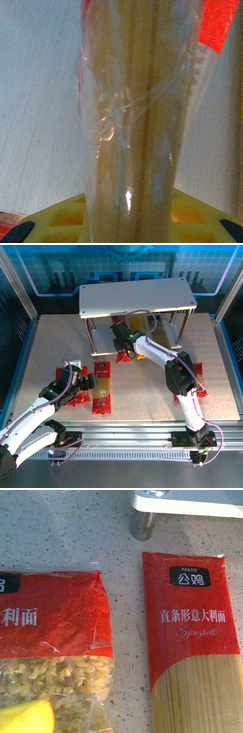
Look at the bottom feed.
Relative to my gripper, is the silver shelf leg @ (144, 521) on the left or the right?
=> left
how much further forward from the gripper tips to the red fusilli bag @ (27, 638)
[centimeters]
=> about 6.2 centimeters
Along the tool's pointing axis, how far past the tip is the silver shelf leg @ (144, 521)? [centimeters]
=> about 18.6 centimeters
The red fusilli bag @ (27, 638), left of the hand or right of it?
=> left
